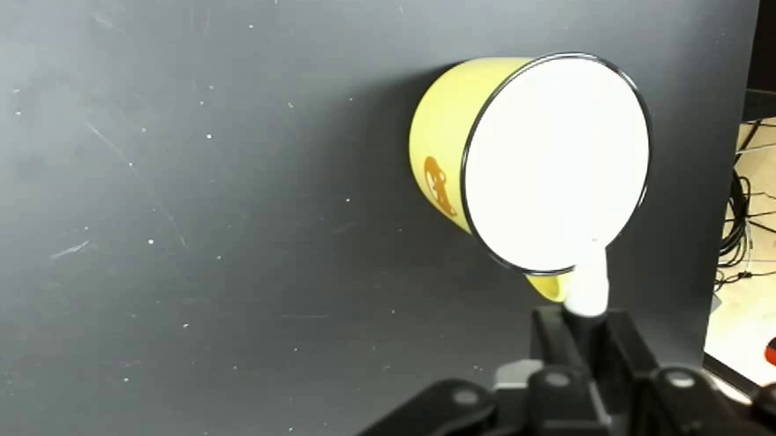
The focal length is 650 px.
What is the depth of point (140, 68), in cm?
27.6
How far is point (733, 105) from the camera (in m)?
0.411
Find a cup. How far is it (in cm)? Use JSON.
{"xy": [530, 127], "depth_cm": 26.5}
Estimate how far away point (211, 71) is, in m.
0.287
